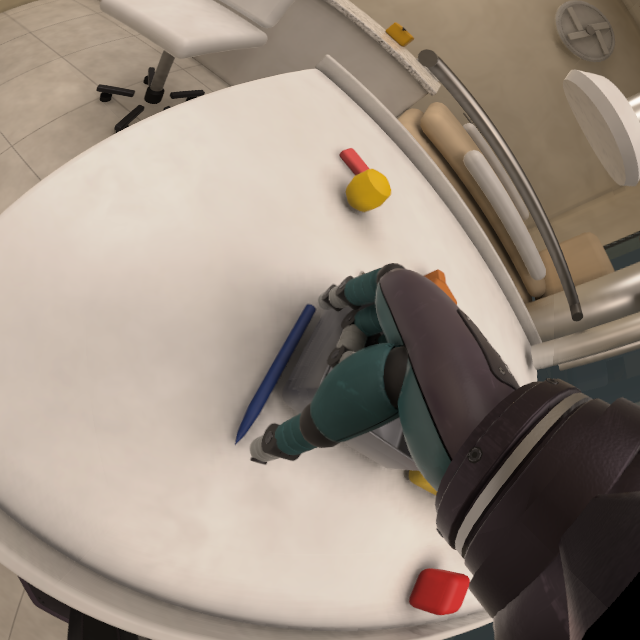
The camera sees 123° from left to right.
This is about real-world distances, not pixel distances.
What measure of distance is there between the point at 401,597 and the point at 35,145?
5.895ft

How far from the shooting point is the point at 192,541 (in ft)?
0.479

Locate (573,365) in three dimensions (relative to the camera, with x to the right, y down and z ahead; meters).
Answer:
(1.352, 0.243, 1.176)

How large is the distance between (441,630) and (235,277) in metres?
0.484

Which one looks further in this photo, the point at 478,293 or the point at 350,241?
the point at 478,293

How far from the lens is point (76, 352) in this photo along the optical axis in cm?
14.0

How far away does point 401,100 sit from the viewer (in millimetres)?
1288

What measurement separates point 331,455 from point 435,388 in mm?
182

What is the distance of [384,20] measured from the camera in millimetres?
1662

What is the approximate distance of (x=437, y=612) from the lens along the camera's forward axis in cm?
19.1

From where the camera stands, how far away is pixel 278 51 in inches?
49.37

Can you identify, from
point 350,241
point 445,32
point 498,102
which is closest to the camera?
point 350,241

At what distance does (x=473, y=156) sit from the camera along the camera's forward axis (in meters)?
0.930

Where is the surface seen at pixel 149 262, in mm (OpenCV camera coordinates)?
(-120, -41, 185)

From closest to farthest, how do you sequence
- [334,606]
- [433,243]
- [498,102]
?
1. [334,606]
2. [433,243]
3. [498,102]

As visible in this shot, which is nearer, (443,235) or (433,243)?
(433,243)

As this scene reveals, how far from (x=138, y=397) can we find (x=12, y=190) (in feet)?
4.394

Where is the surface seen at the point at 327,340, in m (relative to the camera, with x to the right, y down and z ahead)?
(0.005, 0.015, 0.212)

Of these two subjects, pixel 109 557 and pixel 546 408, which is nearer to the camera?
pixel 546 408

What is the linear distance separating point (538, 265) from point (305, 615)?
58.80 inches

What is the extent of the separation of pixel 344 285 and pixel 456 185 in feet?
4.129

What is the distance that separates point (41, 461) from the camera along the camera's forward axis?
0.348 feet

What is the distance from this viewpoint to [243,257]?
0.235 m
